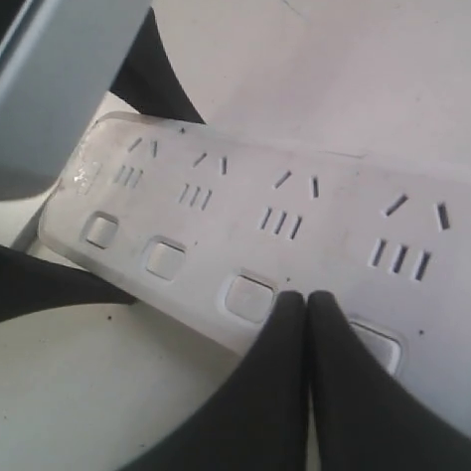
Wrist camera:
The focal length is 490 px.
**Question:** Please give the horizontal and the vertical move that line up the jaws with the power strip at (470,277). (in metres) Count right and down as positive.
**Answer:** 0.040, -0.020

